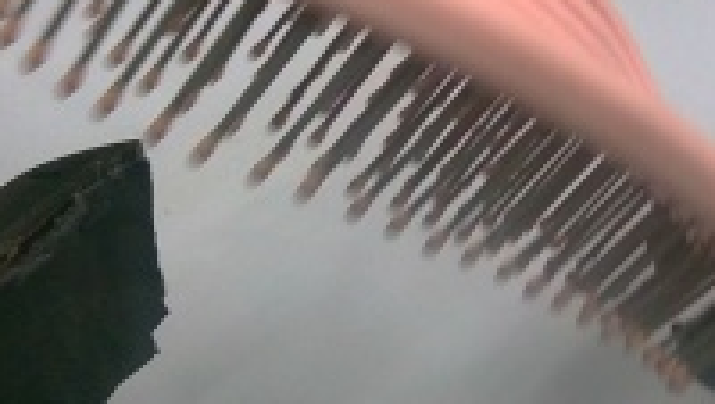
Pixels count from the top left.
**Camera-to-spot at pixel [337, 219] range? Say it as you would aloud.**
Twenty-nine centimetres

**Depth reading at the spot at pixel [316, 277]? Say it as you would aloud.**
Twenty-eight centimetres

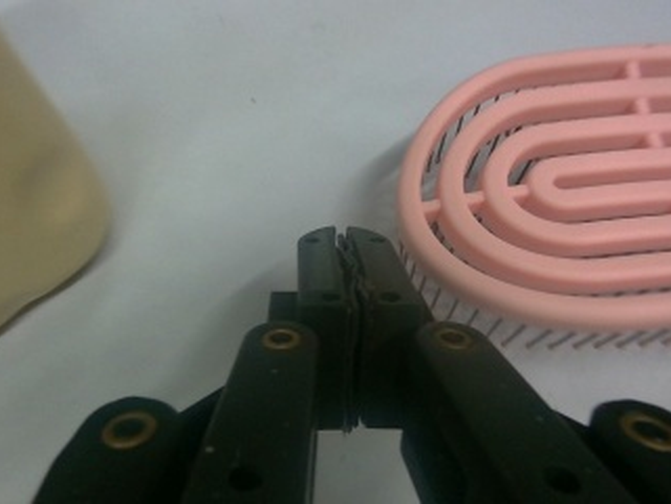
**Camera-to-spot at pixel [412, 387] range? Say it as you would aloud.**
Seven centimetres

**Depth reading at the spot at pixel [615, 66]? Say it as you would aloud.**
Twelve centimetres

